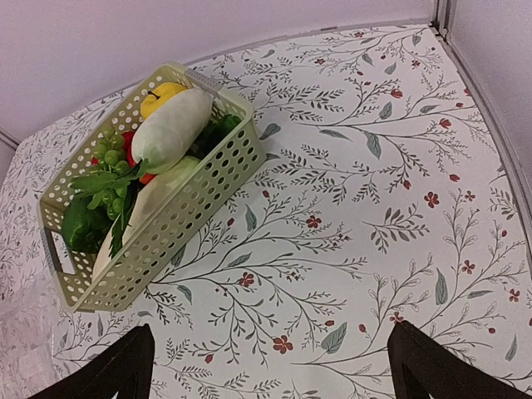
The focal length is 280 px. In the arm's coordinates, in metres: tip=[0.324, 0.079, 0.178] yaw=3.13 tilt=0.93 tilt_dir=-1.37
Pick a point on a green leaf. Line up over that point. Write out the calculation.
Green leaf: at (331, 344)
Going straight down, the gripper lands at: (321, 332)
Gap right in the image ≈ 0.009 m
Gap up in the image ≈ -0.012 m
Image right, in the arm's axes = (cos(yaw), sin(yaw)) = (cos(3.13), sin(3.13)) = (-1.000, 0.012)
Image up, in the arm's axes = (-sin(yaw), cos(yaw)) = (-0.012, -1.000)
Move = gap right × image right + gap up × image up = 0.009 × (-1.000, 0.012) + (-0.012) × (-0.012, -1.000) = (-0.009, 0.012) m
Goal = tip + move = (0.324, 0.079) + (-0.009, 0.012) = (0.315, 0.091) m
Length of the move = √((-0.009)² + 0.012²) = 0.015 m
Lined up before moving (within 0.02 m)? 0.015 < 0.02, so yes
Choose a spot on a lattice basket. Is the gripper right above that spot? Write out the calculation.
Lattice basket: at (238, 155)
Going straight down, the gripper lands at: (321, 332)
Gap right in the image ≈ -0.064 m
Gap up in the image ≈ 0.174 m
Image right, in the arm's axes = (cos(yaw), sin(yaw)) = (cos(3.13), sin(3.13)) = (-1.000, 0.012)
Image up, in the arm's axes = (-sin(yaw), cos(yaw)) = (-0.012, -1.000)
Move = gap right × image right + gap up × image up = -0.064 × (-1.000, 0.012) + 0.174 × (-0.012, -1.000) = (0.062, -0.175) m
Goal = tip + move = (0.324, 0.079) + (0.062, -0.175) = (0.386, -0.096) m
Length of the move = √(0.062² + (-0.175)²) = 0.186 m
Lined up (within 0.02 m)? 0.186 ≥ 0.02, so no
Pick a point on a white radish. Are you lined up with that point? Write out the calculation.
White radish: at (165, 136)
Going straight down, the gripper lands at: (321, 332)
Gap right in the image ≈ -0.120 m
Gap up in the image ≈ 0.176 m
Image right, in the arm's axes = (cos(yaw), sin(yaw)) = (cos(3.13), sin(3.13)) = (-1.000, 0.012)
Image up, in the arm's axes = (-sin(yaw), cos(yaw)) = (-0.012, -1.000)
Move = gap right × image right + gap up × image up = -0.120 × (-1.000, 0.012) + 0.176 × (-0.012, -1.000) = (0.118, -0.177) m
Goal = tip + move = (0.324, 0.079) + (0.118, -0.177) = (0.442, -0.098) m
Length of the move = √(0.118² + (-0.177)²) = 0.213 m
Lined up (within 0.02 m)? 0.213 ≥ 0.02, so no
